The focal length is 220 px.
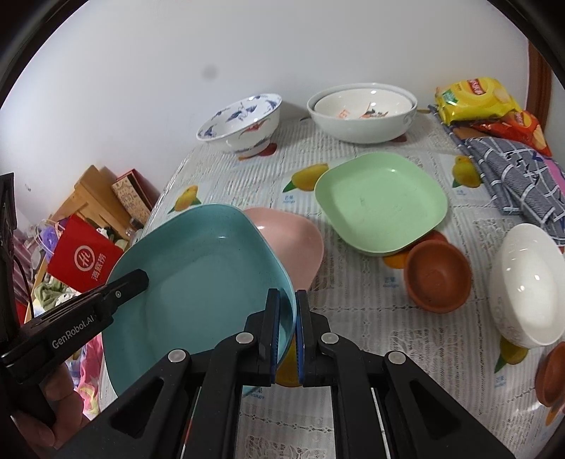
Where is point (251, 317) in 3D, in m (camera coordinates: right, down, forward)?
(-0.017, 0.036, 0.097)

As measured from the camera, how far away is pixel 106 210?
0.630 m

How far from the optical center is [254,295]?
14.0 centimetres

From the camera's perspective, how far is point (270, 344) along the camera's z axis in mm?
76

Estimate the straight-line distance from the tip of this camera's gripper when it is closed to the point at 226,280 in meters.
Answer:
0.050

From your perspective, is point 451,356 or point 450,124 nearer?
point 451,356

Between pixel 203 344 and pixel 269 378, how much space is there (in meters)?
0.086

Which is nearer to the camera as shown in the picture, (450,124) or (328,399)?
(328,399)

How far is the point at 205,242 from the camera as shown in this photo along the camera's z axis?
0.168 meters

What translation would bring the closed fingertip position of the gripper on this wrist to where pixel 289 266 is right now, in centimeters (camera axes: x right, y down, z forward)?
(0.2, -0.9, 10.4)

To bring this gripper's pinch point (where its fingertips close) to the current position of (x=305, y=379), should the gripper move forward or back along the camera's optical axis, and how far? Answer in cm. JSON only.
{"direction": "back", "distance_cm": 6.5}

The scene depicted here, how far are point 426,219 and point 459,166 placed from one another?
0.130m

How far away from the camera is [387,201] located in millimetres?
250

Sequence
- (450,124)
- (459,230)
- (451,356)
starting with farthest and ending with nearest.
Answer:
1. (450,124)
2. (459,230)
3. (451,356)

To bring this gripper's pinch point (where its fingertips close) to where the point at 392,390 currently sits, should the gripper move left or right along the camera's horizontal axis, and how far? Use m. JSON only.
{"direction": "right", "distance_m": 0.032}

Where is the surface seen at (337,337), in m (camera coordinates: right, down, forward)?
(0.019, 0.037, 0.077)

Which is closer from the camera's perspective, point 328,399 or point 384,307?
point 328,399

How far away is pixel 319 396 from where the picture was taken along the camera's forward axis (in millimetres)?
157

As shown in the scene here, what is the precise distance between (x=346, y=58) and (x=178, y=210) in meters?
0.456

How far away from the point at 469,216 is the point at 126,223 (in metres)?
1.040

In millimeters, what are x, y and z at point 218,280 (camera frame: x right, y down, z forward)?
(-50, 29, 152)

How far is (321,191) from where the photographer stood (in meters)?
0.260

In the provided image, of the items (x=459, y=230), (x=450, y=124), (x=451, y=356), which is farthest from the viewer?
(x=450, y=124)

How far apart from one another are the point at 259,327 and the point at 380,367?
5.3 centimetres

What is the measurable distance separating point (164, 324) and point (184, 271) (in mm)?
47

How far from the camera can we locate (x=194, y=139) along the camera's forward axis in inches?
20.39

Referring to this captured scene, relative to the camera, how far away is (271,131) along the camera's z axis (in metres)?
0.360
